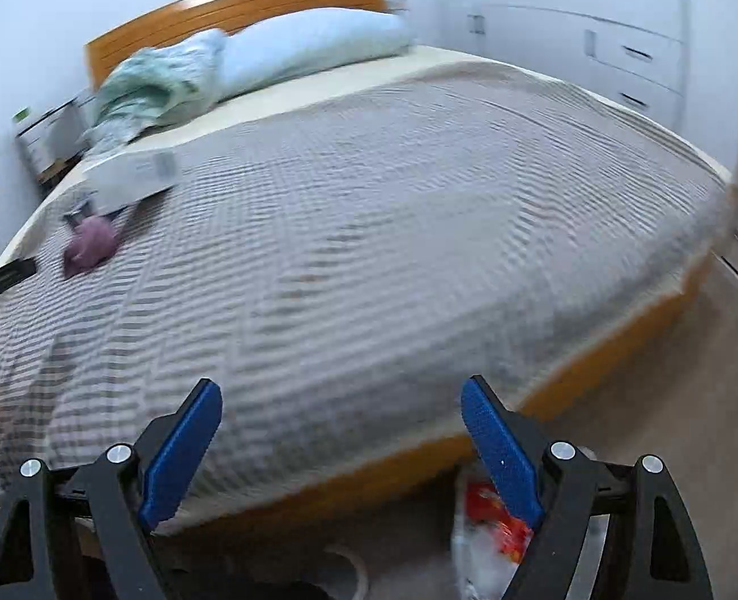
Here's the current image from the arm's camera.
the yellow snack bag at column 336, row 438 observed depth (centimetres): no yellow snack bag in view
depth at the surface at column 527, row 469 (centimetres): 7
the bed at column 600, row 354 camera range (centimetres): 33
the surface at column 539, row 120 camera depth (centimetres): 55
